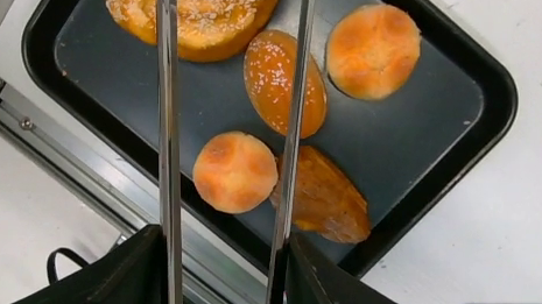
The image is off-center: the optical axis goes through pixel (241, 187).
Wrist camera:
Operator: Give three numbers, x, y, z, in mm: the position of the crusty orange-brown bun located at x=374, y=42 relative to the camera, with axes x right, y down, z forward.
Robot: (93, -101, 320)
